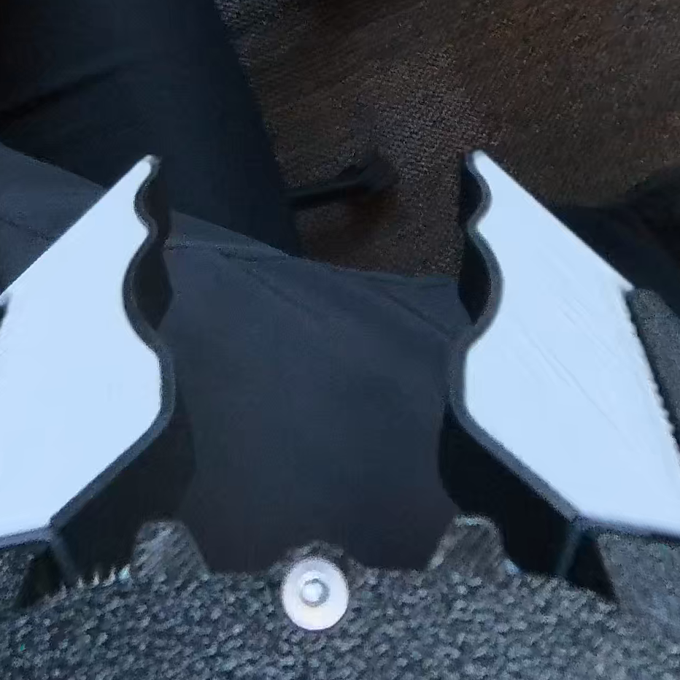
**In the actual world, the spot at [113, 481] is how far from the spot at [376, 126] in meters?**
0.67

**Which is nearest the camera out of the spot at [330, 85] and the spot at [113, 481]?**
spot at [113, 481]

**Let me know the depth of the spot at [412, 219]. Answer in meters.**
0.70

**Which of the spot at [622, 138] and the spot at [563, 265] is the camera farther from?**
spot at [622, 138]

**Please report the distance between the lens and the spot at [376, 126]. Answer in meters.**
0.67

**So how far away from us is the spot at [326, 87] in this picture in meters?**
0.66

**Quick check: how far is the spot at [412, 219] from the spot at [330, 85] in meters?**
0.19

